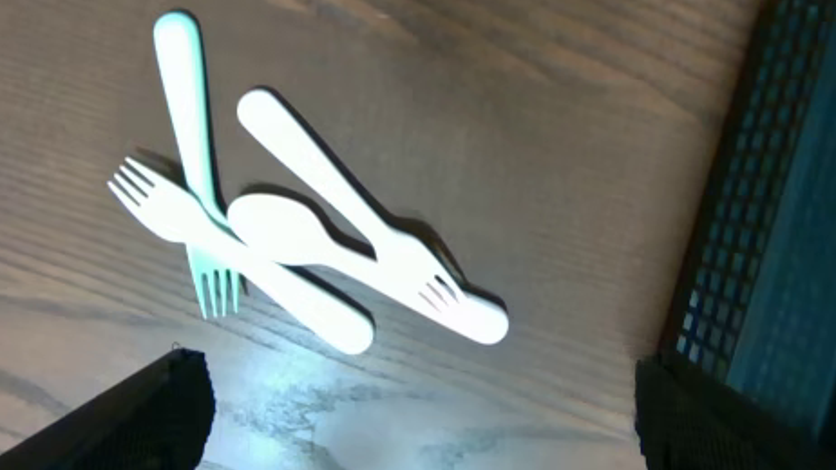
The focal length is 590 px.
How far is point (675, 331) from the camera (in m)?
0.312
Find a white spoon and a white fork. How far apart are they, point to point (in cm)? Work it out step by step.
White spoon: pixel (274, 221), depth ≈ 30.8 cm
White fork: pixel (161, 203), depth ≈ 29.9 cm
Offset in the image plane ≈ 5.6 cm
Depth offset = 30.8 - 29.9 = 0.9 cm
Total distance = sqrt(offset in the image plane^2 + depth offset^2) = sqrt(5.6^2 + 0.9^2) = 5.7 cm
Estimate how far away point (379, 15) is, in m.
0.318
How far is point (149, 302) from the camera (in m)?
0.315
